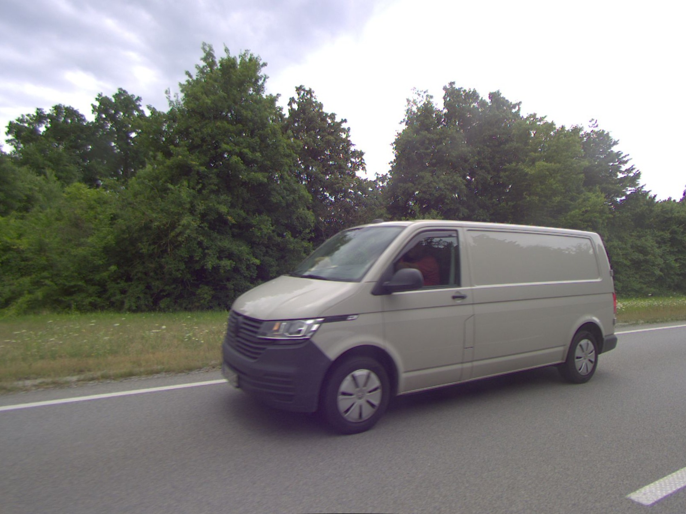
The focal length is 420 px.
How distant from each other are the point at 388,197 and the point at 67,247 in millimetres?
18082

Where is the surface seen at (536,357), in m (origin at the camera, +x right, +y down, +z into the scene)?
(2.26, 1.12, 4.87)

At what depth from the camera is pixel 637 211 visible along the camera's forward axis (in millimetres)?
33527

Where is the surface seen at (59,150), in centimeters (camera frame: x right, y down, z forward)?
(-3469, -1254, 5263)

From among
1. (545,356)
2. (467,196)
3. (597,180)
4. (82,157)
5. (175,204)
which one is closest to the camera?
(545,356)

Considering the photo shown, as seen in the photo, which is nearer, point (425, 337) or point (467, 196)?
point (425, 337)

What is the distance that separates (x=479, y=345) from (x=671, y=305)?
14434 millimetres

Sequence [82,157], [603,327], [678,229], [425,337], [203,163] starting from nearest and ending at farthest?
[425,337] < [603,327] < [203,163] < [678,229] < [82,157]

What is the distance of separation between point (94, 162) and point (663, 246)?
68.3 metres

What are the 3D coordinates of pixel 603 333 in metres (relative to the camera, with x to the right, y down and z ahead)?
(3.49, 0.99, 5.58)

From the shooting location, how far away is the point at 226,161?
1705 centimetres

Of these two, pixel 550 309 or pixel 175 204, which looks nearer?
pixel 550 309

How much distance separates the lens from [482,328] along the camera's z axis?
174 inches

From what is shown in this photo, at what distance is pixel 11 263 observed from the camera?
15.3 metres

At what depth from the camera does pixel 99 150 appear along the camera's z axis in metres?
66.1

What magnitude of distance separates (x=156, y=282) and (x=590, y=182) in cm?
2857

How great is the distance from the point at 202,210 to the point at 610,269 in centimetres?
1370

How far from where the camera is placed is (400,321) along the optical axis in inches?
166

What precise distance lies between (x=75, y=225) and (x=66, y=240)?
2824 mm

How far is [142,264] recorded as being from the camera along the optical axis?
1625cm

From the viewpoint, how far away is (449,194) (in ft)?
81.6

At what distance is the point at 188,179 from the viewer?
52.7 feet
